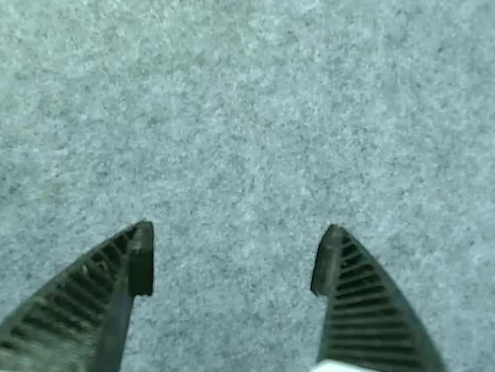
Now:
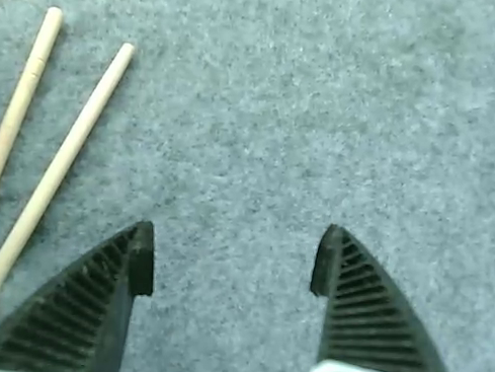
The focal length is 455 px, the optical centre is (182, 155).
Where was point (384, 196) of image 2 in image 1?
[236, 119]
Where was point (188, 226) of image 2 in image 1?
[40, 208]
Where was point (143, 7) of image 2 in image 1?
out of view
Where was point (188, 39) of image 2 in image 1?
out of view
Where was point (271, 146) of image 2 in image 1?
[109, 103]
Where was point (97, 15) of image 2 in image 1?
out of view
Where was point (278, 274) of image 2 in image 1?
hidden
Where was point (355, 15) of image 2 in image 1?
out of view
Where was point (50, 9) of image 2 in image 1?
out of view
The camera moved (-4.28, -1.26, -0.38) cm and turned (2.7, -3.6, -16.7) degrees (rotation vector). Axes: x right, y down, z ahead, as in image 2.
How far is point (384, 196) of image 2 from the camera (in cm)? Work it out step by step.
In image 1: (236, 119)
Lens distortion: small
With the camera's turn undone = (236, 119) rotated by (-2.7, 3.6, 16.7) degrees = (270, 161)
Shift in x = 270 - 384 = -114 px
Pixels from centre = 270 - 182 = 88 px
Depth = (focal length · move right - pixels from centre · move ahead) / shift = (455 · (-4.28) - 88 · (-0.38)) / (-114) = (-1947.4 - (-33.44)) / (-114) = -1913.96 / (-114) = 16.8 cm
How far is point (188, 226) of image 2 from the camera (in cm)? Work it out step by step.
In image 1: (40, 208)
Lens distortion: small
With the camera's turn undone = (40, 208) rotated by (-2.7, 3.6, 16.7) degrees = (58, 190)
Shift in x = 58 - 188 = -130 px
Pixels from centre = 58 - 182 = -124 px
Depth = (focal length · move right - pixels from centre · move ahead) / shift = (455 · (-4.28) - (-124) · (-0.38)) / (-130) = (-1947.4 - 47.12) / (-130) = -1994.52 / (-130) = 15.3 cm
